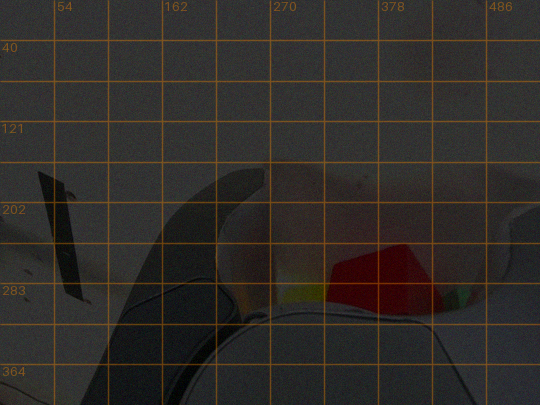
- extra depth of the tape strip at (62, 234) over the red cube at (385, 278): 10.2cm.
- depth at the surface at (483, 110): 11.3cm.
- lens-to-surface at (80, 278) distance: 28.1cm.
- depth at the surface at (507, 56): 10.2cm.
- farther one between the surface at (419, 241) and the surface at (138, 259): The surface at (138, 259).
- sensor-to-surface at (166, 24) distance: 13.0cm.
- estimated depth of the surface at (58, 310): 33.8cm.
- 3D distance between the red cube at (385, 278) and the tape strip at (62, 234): 23.3cm.
